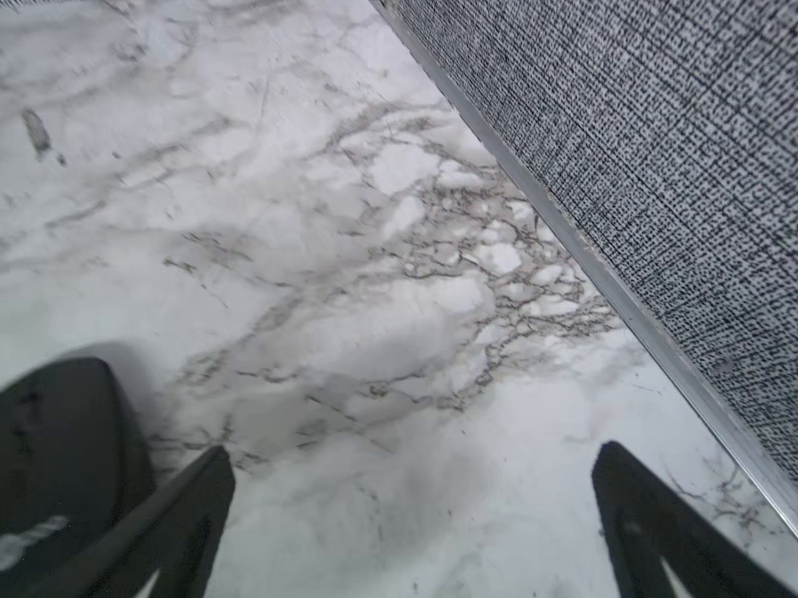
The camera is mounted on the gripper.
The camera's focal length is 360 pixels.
I need the distance from the fingertips to the black mouse @ <51, 472>.
(A) 27.4 cm (B) 14.4 cm (C) 7.5 cm
(B)
